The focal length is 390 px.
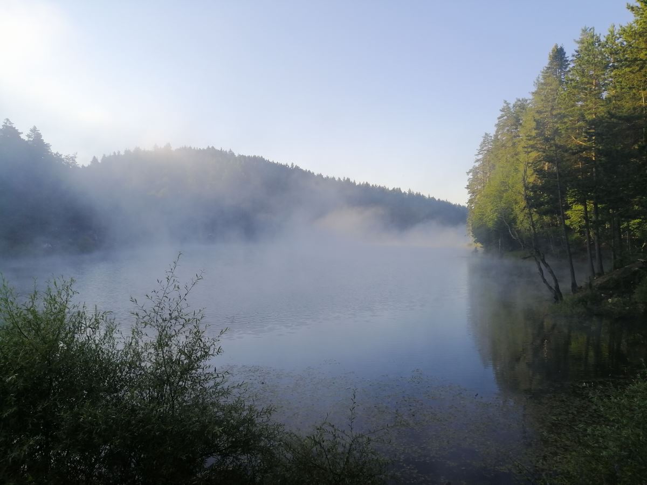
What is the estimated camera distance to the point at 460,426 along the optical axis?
38.2 ft

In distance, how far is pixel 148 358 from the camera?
885 centimetres

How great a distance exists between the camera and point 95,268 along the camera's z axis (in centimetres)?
5922

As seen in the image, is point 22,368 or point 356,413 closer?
point 22,368

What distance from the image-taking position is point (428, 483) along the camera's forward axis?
29.4 feet

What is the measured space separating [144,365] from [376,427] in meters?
6.88

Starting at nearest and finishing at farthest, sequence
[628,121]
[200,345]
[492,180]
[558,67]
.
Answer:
[200,345] → [628,121] → [558,67] → [492,180]

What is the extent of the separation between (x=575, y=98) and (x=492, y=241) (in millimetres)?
42968

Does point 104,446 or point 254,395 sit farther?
point 254,395

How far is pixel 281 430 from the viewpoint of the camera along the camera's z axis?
11.1 m

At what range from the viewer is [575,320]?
23172 mm

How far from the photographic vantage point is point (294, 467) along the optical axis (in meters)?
7.98

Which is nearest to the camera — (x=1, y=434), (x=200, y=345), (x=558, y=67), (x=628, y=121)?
(x=1, y=434)

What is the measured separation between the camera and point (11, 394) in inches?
250

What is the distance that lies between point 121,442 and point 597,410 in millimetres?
13035

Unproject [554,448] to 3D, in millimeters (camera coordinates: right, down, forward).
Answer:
(5941, 5303, 10000)

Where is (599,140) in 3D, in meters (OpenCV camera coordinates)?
(16.82, -6.22, 23.67)

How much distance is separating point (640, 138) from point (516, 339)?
1511 cm

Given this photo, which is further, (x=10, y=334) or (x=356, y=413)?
(x=356, y=413)

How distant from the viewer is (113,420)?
7168 mm

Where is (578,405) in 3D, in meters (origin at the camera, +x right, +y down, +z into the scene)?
(8.07, 5.17, 12.32)

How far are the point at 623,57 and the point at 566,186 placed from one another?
8440mm

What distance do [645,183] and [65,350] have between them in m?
27.0
